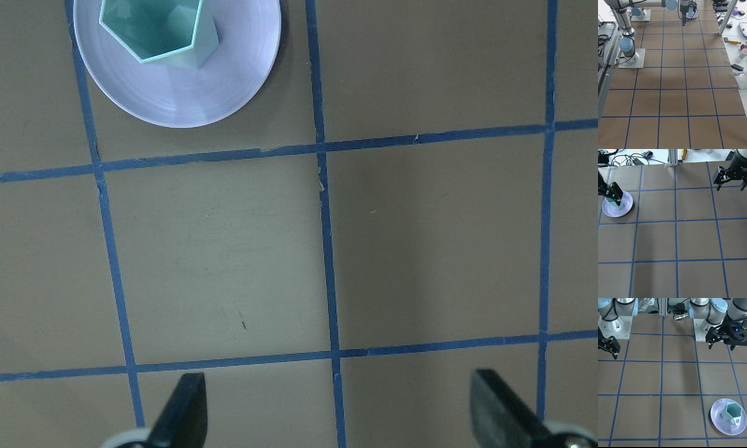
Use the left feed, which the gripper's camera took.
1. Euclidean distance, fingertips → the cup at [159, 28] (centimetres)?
40.4 cm
